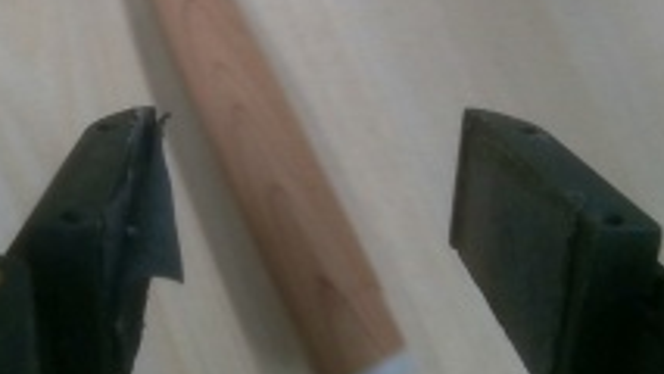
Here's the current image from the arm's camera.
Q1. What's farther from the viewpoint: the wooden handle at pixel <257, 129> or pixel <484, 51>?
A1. Pixel <484, 51>.

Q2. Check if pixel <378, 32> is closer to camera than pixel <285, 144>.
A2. No.

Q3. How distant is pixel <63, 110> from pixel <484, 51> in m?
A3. 0.107 m.

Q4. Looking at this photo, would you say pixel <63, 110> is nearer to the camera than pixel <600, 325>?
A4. No.

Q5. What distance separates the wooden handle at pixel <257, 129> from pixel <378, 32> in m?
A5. 0.046 m.

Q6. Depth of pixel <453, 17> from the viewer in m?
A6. 0.178 m.

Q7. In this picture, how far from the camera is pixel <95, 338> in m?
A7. 0.070 m.

